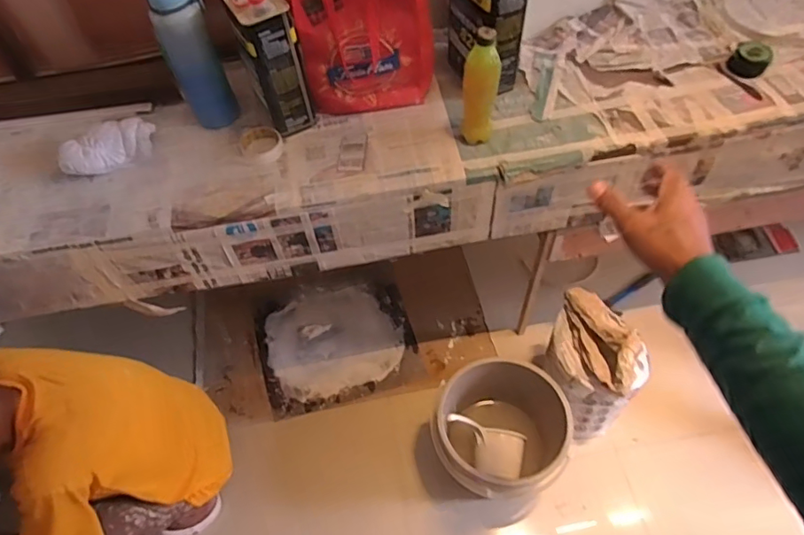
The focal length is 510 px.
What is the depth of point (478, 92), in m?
0.912
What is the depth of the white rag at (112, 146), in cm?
102.9
